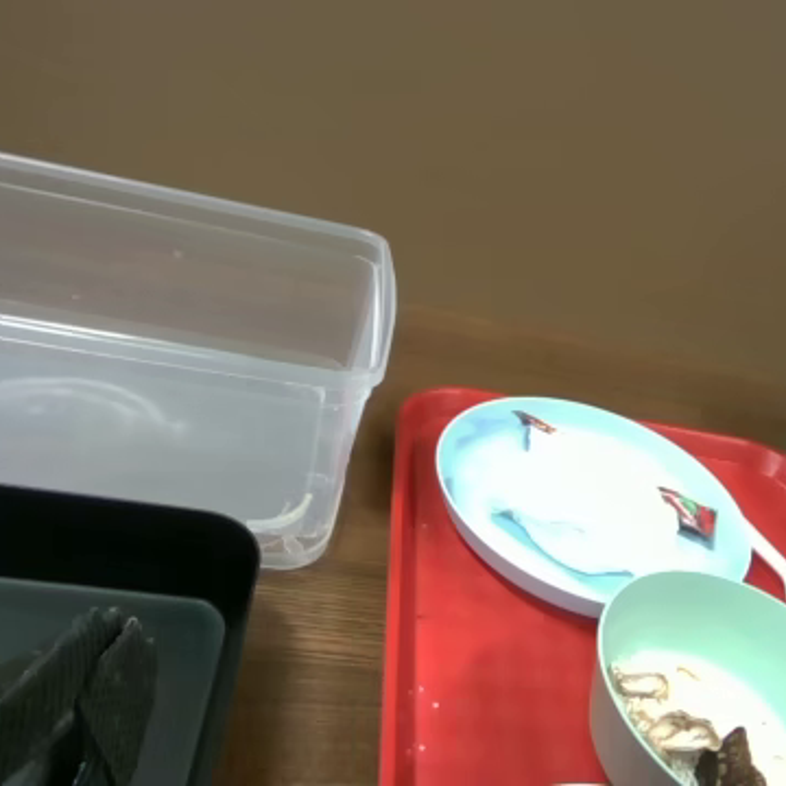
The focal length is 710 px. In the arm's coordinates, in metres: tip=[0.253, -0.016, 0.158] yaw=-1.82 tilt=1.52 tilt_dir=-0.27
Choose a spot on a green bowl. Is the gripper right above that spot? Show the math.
Green bowl: at (667, 636)
Going straight down, the gripper lands: below the picture
Offset right in the picture: about 0.122 m
Offset up in the picture: about 0.160 m
Picture right, in the arm's axes = (cos(yaw), sin(yaw)) = (cos(-1.82), sin(-1.82)) = (-0.247, -0.969)
Picture up, in the arm's axes = (-sin(yaw), cos(yaw)) = (0.969, -0.247)
Move = offset right * picture right + offset up * picture up = 0.122 * (-0.247, -0.969) + 0.160 * (0.969, -0.247) = (0.125, -0.158) m
Target = tip + move = (0.253, -0.016) + (0.125, -0.158) = (0.378, -0.174) m
Length of the move = sqrt(0.125^2 + (-0.158)^2) = 0.201 m
Lined up (within 0.02 m)? 0.201 >= 0.02, so no
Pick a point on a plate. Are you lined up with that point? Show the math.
Plate: at (557, 514)
Going straight down, the gripper lands: below the picture
Offset right in the picture: about 0.082 m
Offset up in the picture: about 0.253 m
Picture right, in the arm's axes = (cos(yaw), sin(yaw)) = (cos(-1.82), sin(-1.82)) = (-0.247, -0.969)
Picture up, in the arm's axes = (-sin(yaw), cos(yaw)) = (0.969, -0.247)
Move = offset right * picture right + offset up * picture up = 0.082 * (-0.247, -0.969) + 0.253 * (0.969, -0.247) = (0.225, -0.142) m
Target = tip + move = (0.253, -0.016) + (0.225, -0.142) = (0.478, -0.158) m
Length of the move = sqrt(0.225^2 + (-0.142)^2) = 0.266 m
Lined up (within 0.02 m)? 0.266 >= 0.02, so no
